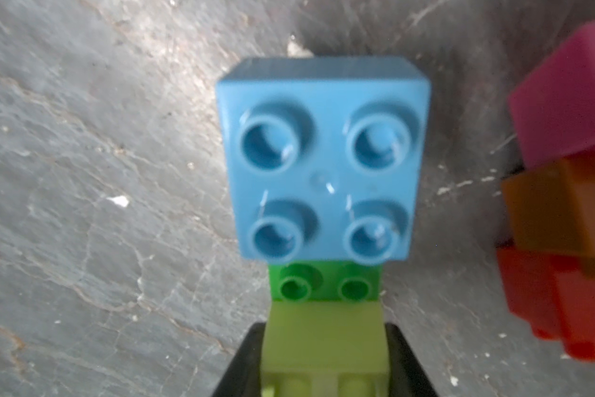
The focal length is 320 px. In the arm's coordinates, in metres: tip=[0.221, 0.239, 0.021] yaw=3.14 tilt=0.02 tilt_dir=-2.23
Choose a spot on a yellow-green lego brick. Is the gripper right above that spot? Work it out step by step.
Yellow-green lego brick: at (326, 342)
Going straight down, the gripper lands at: (332, 338)
Offset right in the image ≈ -0.002 m
Offset up in the image ≈ 0.013 m
Image right, in the arm's axes = (cos(yaw), sin(yaw)) = (cos(3.14), sin(3.14)) = (-1.000, 0.002)
Image up, in the arm's axes = (-sin(yaw), cos(yaw)) = (-0.002, -1.000)
Move = offset right × image right + offset up × image up = -0.002 × (-1.000, 0.002) + 0.013 × (-0.002, -1.000) = (0.002, -0.013) m
Target = tip + move = (0.221, 0.239) + (0.002, -0.013) = (0.223, 0.226) m
Distance to move = √(0.002² + (-0.013)²) = 0.013 m
Lined up (within 0.02 m)? 0.013 < 0.02, so yes
